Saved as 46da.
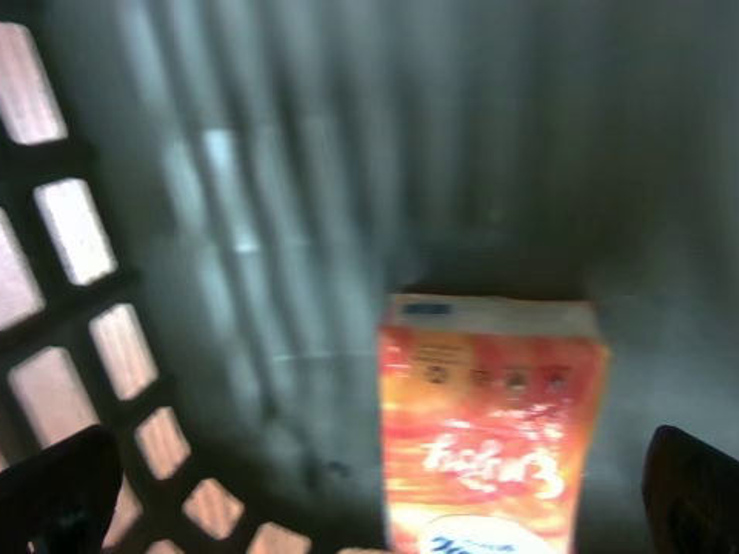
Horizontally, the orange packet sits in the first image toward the right.
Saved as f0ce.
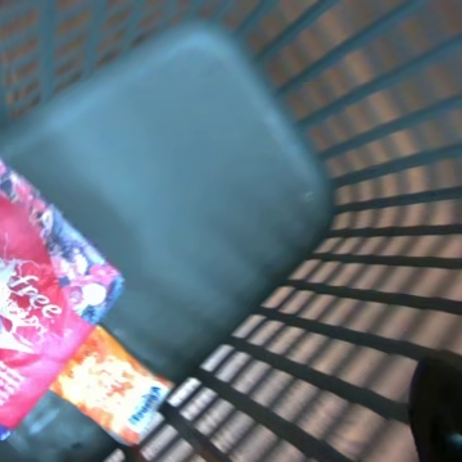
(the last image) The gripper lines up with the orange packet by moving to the left.
